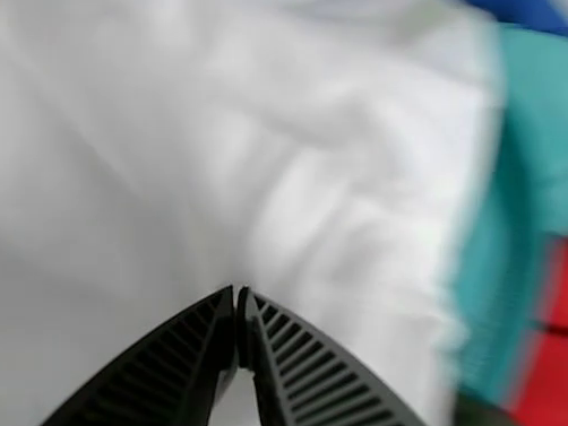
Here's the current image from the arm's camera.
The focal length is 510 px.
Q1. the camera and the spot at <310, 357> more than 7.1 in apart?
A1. nope

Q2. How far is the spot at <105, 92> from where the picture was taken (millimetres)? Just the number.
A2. 176

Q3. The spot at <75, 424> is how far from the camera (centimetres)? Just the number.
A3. 7.2

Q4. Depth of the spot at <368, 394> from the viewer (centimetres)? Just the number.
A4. 8.0

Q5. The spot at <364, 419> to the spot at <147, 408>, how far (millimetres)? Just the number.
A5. 32

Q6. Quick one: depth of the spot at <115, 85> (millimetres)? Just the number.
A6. 176

